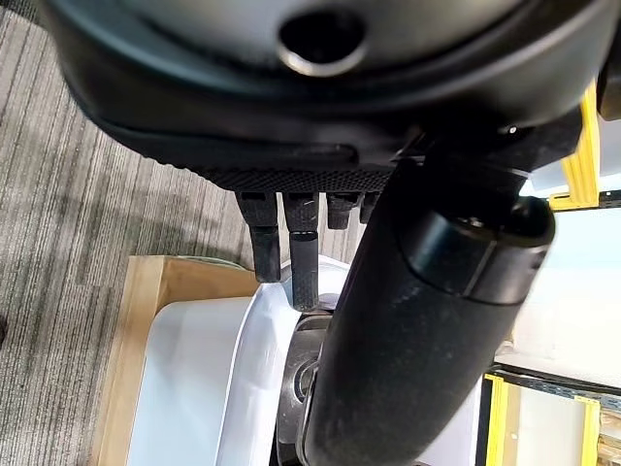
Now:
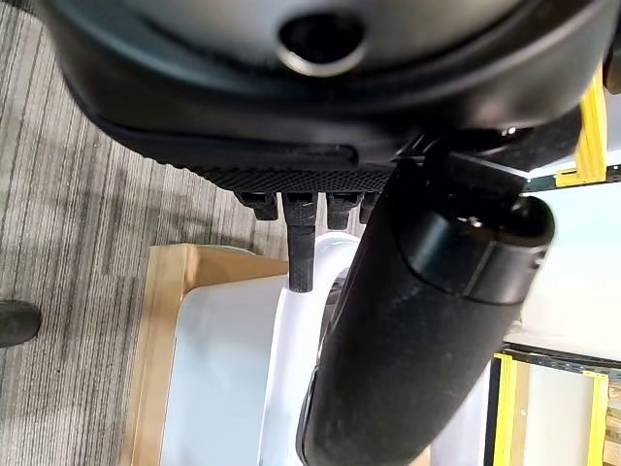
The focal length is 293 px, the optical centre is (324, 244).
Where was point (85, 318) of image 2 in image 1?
[55, 331]
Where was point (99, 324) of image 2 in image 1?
[69, 337]
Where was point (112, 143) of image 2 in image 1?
[95, 147]
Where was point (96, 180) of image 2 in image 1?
[76, 185]
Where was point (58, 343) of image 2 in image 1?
[23, 356]
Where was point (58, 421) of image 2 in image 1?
[19, 441]
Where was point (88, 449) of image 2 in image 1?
out of view
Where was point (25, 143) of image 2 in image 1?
[3, 144]
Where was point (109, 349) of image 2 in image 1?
[78, 363]
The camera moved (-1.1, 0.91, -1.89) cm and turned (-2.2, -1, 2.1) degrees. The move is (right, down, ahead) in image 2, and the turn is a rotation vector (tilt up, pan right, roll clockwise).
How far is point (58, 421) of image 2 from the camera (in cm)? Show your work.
Match in image 1: (19, 441)
Lens distortion: too large to triangulate
Depth ~ 44.8 cm
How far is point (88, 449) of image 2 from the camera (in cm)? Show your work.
Match in image 1: out of view, so can't triangulate
Depth ~ 47.2 cm
